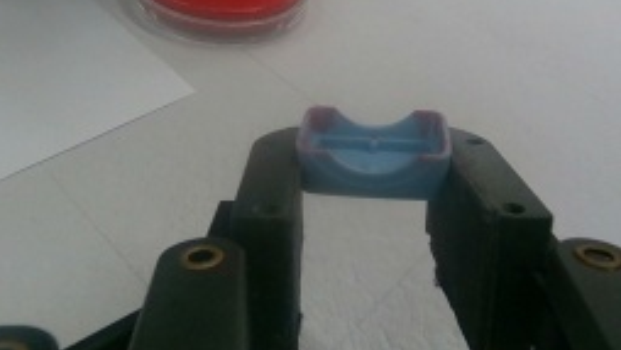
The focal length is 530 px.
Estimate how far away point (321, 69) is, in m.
0.222
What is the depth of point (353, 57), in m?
0.232
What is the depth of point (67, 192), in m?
0.159
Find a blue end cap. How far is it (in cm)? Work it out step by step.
Position in the image: (360, 160)
Endpoints: (299, 152), (448, 155)
Apparent size = √((448 - 299)² + (155 - 152)²) = 149 px
Actual size ≈ 2.3 cm
Depth = focal length × actual size / apparent size = 530 × 2.3 / 149 = 8.2 cm
